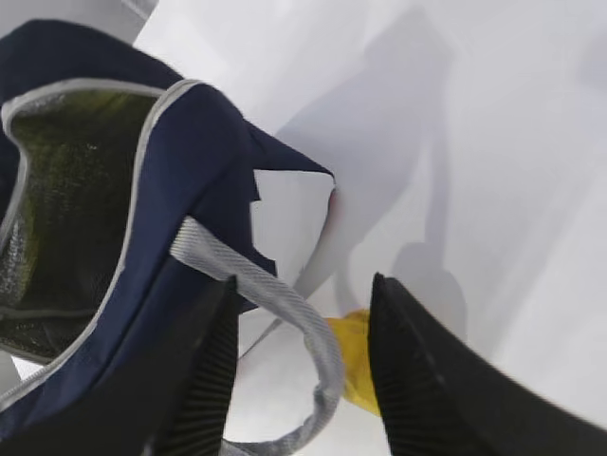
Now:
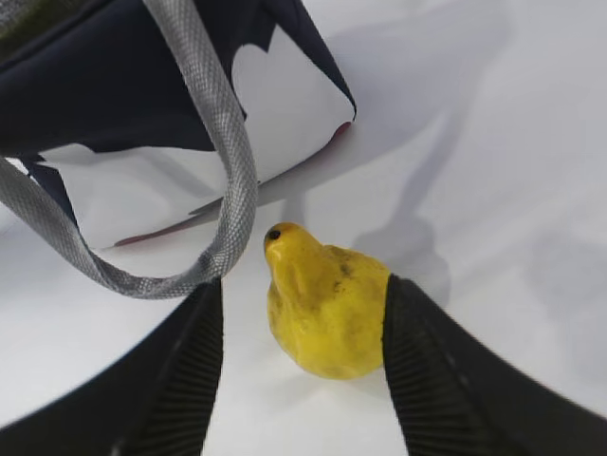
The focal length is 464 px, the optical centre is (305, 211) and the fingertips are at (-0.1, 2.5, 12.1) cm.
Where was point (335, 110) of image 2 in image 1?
[318, 188]
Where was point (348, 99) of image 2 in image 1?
[324, 173]
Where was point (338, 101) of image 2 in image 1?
[317, 180]
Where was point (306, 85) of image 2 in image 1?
[294, 191]
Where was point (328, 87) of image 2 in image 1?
[307, 177]
